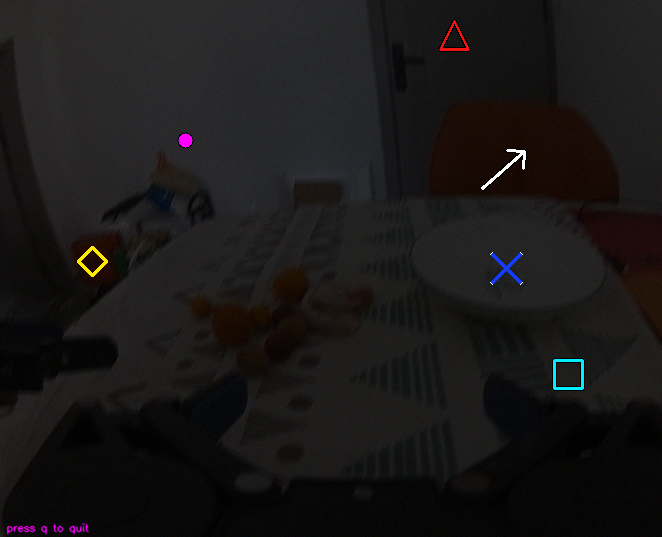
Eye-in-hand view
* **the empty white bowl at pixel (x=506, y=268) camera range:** 1.2 ft
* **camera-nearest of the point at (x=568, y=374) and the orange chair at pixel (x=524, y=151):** The point at (x=568, y=374)
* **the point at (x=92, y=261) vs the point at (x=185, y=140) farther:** The point at (x=92, y=261)
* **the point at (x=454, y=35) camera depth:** 4.6 ft
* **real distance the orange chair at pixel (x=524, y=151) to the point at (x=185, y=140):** 5.8 ft
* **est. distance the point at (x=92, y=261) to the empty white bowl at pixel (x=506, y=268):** 8.7 ft
